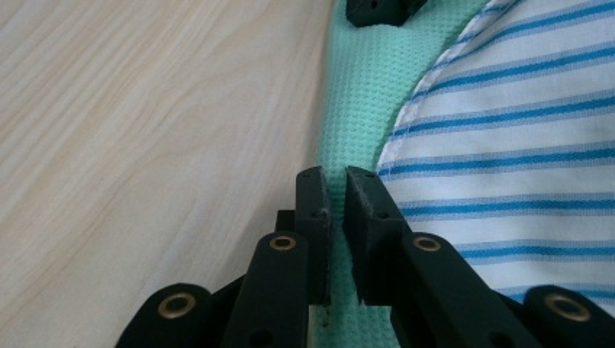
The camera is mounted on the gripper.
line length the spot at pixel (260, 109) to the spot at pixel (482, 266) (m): 0.101
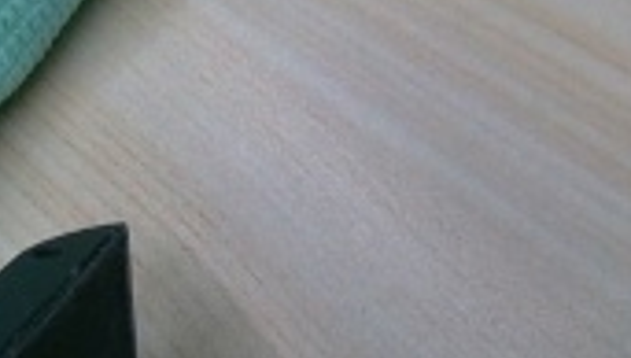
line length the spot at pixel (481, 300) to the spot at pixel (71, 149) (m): 0.065
